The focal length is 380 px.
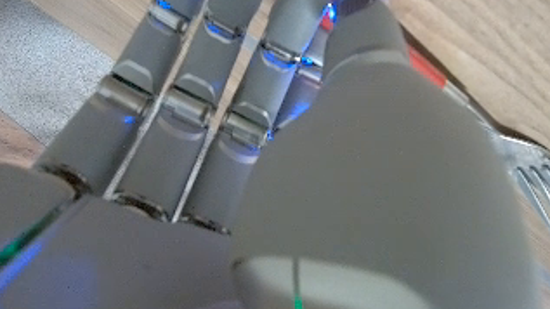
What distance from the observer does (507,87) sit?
15.1 cm

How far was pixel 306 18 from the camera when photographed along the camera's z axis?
0.123 meters

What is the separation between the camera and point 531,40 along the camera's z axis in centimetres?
12.7

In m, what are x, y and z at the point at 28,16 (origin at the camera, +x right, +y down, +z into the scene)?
(-0.266, -0.138, 0.404)

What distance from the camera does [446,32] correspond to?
14.2cm

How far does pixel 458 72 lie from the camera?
6.18 inches

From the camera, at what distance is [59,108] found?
43.8cm

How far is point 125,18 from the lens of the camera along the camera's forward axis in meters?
0.297

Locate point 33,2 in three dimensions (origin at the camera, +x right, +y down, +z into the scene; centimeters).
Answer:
(-25.6, -15.0, 39.6)

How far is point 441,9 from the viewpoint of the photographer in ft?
0.437

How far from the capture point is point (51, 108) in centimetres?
43.4

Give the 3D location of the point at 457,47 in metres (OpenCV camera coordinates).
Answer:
(0.070, -0.038, 0.146)
